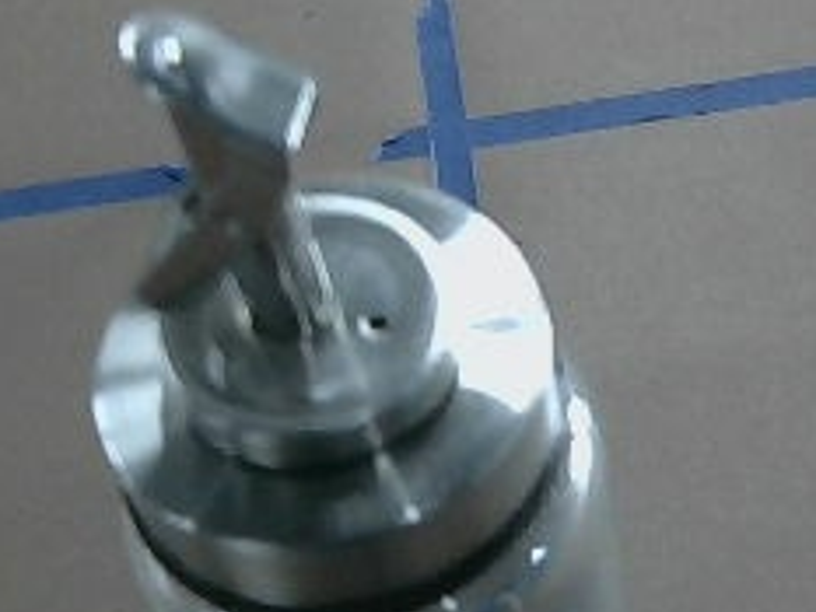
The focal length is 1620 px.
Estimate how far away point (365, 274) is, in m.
0.18
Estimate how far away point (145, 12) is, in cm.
44.9
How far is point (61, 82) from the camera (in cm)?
43.5
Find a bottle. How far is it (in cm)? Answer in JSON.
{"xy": [348, 431], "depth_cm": 16.7}
